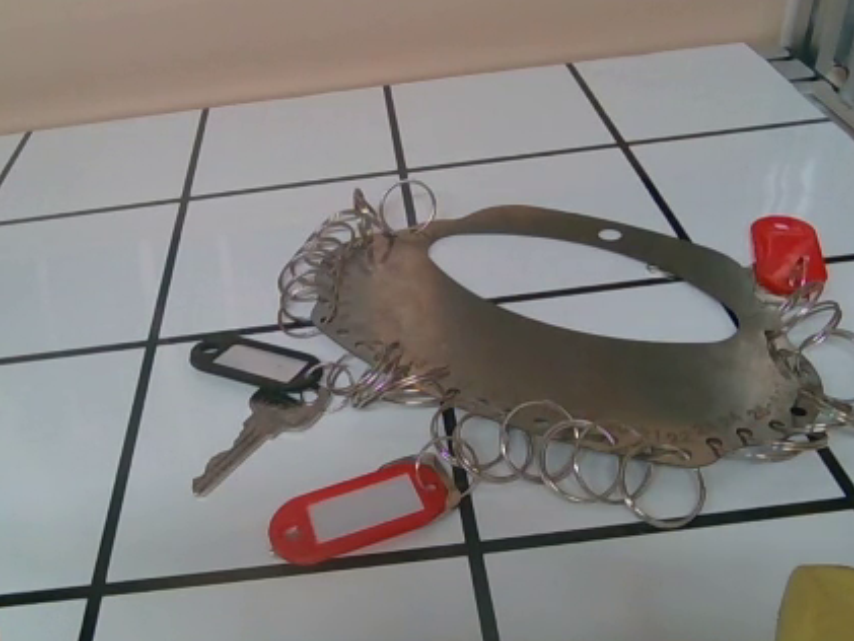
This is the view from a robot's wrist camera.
Pushing it away from the image centre, which direction does the silvery metal key at 274,412 go: left or right? Left
In normalised coordinates running from -1 at the left edge to +1 at the right edge, is the silvery metal key at 274,412's horizontal coordinate positive or negative? Negative
